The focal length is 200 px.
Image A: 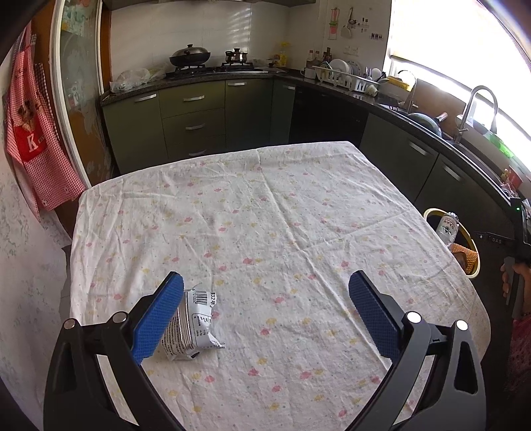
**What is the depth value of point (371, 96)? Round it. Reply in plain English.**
The distance between the camera and point (371, 96) comes out to 41 in.

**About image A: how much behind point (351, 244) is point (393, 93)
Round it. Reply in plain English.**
Relative to the camera, point (393, 93) is deeper than point (351, 244) by 29 in.

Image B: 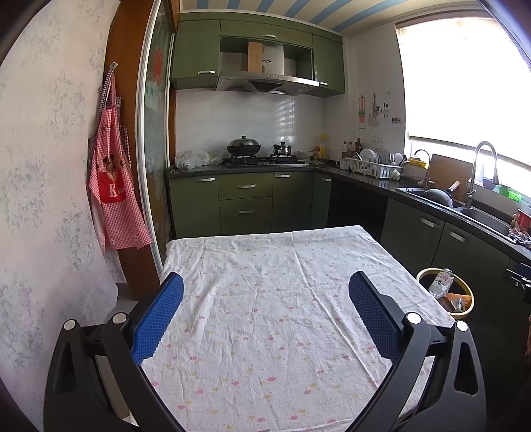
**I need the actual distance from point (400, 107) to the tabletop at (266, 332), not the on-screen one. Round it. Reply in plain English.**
The Euclidean distance from point (400, 107) to the tabletop at (266, 332) measures 73 in.

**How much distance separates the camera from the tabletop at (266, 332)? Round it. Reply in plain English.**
The image puts the tabletop at (266, 332) at a depth of 12 in.

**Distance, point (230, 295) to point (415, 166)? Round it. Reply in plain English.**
The direct distance between point (230, 295) and point (415, 166) works out to 64 in.

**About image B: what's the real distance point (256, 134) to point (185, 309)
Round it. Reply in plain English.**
Going straight from point (256, 134) to point (185, 309) covers 79 in.

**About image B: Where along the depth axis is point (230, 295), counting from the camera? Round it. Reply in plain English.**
Along the camera's viewing axis, point (230, 295) is 15 in out.

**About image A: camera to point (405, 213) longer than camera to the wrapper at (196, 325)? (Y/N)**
Y.

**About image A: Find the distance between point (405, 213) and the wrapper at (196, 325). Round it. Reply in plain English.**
In the real scene, point (405, 213) and the wrapper at (196, 325) are separated by 15 in, point to point.

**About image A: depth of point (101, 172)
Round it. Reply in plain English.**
The estimated depth of point (101, 172) from the camera is 34 in.

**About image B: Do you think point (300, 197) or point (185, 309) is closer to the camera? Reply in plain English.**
Comparing point (300, 197) with point (185, 309), the nearer to the camera is point (185, 309).

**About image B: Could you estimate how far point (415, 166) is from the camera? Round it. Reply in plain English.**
From where the picture was taken, point (415, 166) is about 49 in away.

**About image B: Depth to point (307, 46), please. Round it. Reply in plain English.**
Relative to the camera, point (307, 46) sits at a depth of 58 in.

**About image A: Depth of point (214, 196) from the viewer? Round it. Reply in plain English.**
The range from the camera to point (214, 196) is 12 in.

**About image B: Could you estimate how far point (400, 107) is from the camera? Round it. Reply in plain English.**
The z-distance from the camera to point (400, 107) is 49 in.

